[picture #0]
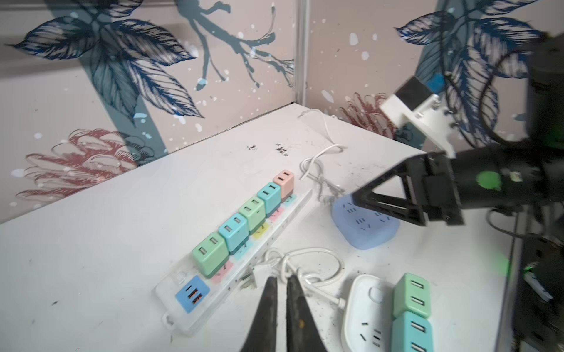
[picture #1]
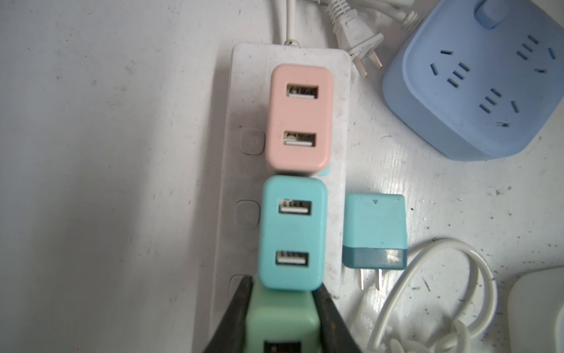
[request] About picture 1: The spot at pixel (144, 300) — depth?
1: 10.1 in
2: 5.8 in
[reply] 2
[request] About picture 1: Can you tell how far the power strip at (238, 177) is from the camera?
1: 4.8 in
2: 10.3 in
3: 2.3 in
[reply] 1
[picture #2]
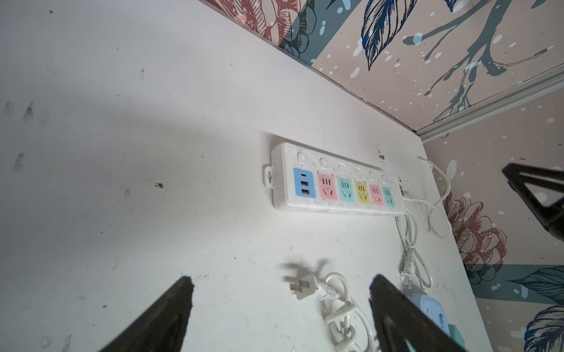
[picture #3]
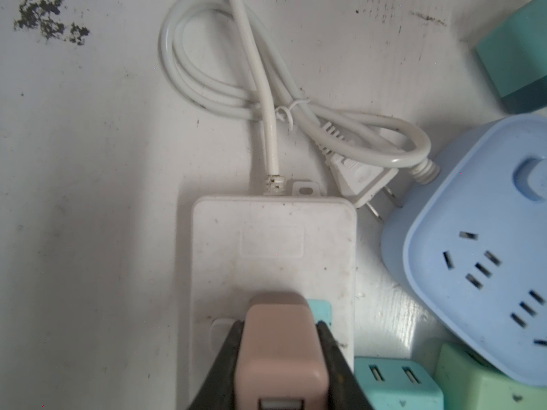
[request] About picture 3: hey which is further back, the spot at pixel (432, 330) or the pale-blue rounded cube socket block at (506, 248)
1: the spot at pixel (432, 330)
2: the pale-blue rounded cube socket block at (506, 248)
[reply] 1
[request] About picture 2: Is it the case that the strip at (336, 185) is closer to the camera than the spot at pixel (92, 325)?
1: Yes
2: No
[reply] 2
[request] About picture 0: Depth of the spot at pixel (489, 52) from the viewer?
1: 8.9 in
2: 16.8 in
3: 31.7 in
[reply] 2
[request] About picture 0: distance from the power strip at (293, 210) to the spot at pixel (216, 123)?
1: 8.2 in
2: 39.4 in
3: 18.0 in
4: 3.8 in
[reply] 3
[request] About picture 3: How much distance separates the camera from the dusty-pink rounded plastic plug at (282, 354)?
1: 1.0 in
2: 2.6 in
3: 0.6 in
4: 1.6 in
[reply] 2
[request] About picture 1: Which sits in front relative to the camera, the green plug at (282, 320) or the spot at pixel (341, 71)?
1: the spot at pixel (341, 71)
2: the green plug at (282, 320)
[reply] 2
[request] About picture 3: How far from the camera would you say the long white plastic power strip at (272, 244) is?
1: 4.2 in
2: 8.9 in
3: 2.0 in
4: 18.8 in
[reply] 1
